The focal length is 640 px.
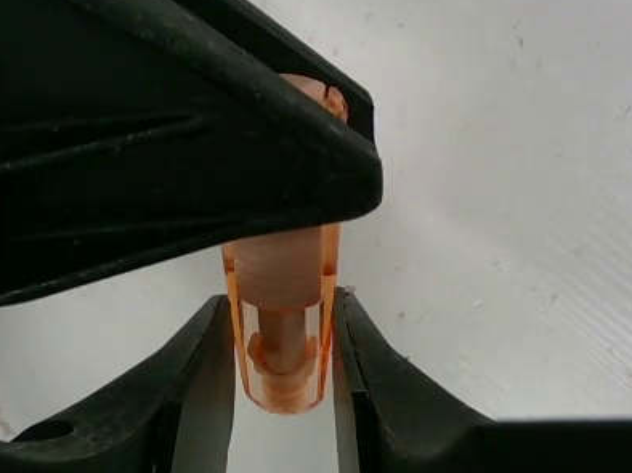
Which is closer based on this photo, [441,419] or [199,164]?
[441,419]

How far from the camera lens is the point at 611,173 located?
21.5cm

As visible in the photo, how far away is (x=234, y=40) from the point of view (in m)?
0.119

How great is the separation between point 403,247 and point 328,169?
143mm

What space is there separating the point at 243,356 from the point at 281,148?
0.061m

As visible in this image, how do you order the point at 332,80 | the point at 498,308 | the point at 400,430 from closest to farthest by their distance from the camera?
the point at 400,430
the point at 332,80
the point at 498,308

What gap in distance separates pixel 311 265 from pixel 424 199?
0.122 meters

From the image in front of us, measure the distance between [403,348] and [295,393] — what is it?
105 millimetres

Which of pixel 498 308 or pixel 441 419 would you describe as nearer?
pixel 441 419

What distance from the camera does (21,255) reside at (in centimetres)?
10.9

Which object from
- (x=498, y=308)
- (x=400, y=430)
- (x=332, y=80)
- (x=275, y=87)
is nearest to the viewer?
(x=400, y=430)

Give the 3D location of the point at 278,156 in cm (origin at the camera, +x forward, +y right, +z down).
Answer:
(10.9, -0.7, -1.4)

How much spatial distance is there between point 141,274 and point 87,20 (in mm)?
234

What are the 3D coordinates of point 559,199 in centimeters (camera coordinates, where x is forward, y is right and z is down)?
(22.3, 8.5, -1.3)

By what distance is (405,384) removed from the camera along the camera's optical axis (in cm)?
9.1

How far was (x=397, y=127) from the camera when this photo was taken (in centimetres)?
25.0

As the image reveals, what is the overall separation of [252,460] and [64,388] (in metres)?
0.122

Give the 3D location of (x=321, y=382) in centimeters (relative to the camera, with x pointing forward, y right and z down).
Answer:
(15.9, 0.1, 3.6)

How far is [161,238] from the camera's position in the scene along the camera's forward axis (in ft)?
0.370

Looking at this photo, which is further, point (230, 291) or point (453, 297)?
point (453, 297)

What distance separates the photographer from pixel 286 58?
0.122 m

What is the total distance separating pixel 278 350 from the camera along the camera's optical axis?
0.477 feet

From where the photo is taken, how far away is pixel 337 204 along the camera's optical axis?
0.384ft
